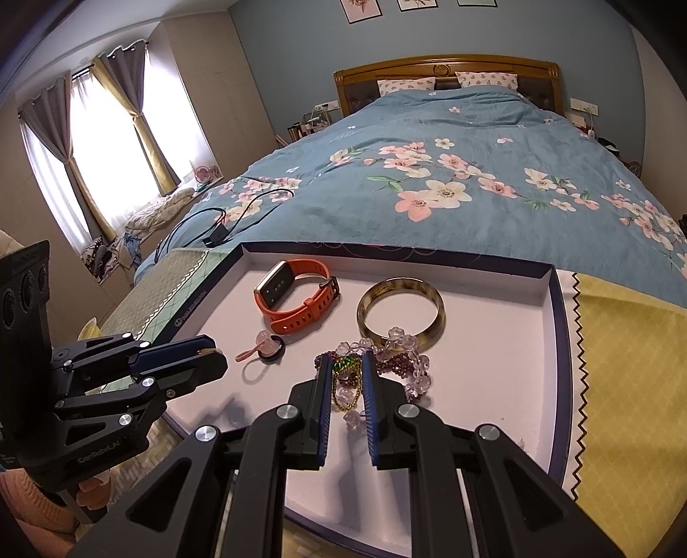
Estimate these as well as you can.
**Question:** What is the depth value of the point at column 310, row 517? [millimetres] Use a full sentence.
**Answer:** From where the picture was taken, the point at column 310, row 517 is about 104 millimetres away.

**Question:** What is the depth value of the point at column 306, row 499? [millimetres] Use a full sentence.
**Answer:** From where the picture was taken, the point at column 306, row 499 is about 112 millimetres away.

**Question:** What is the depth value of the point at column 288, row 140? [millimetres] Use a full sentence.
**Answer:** From where the picture was taken, the point at column 288, row 140 is about 2426 millimetres away.

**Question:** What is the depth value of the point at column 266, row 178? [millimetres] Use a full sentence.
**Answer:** From where the picture was taken, the point at column 266, row 178 is about 932 millimetres away.

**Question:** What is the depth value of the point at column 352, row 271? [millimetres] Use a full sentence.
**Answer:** From where the picture was taken, the point at column 352, row 271 is about 224 millimetres away.

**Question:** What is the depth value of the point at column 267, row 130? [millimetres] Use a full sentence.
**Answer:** From where the picture was taken, the point at column 267, row 130 is about 2331 millimetres away.

